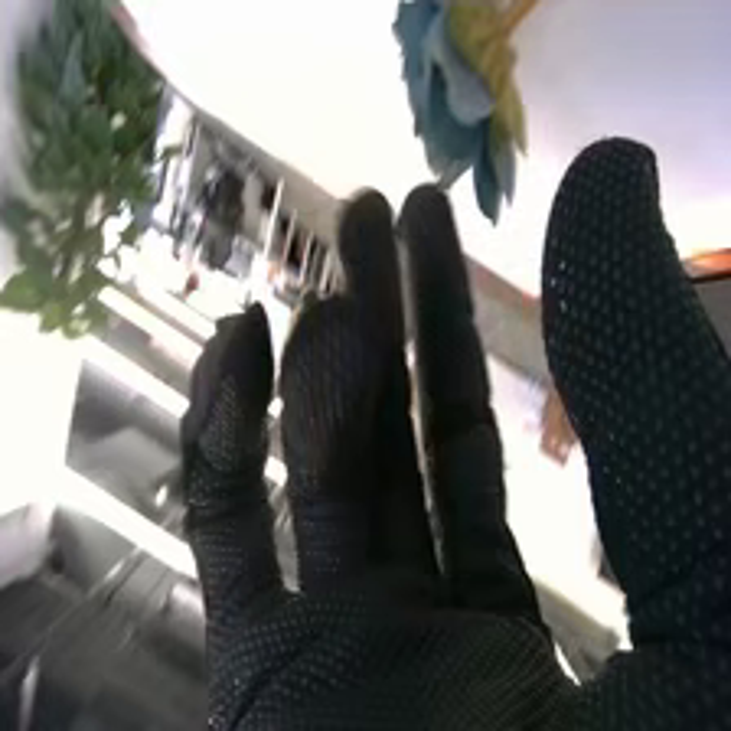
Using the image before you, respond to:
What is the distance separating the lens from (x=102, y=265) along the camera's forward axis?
2630 mm

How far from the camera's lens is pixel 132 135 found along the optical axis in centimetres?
248.7

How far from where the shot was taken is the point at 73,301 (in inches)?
102.62

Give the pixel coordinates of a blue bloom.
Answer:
(448,99)
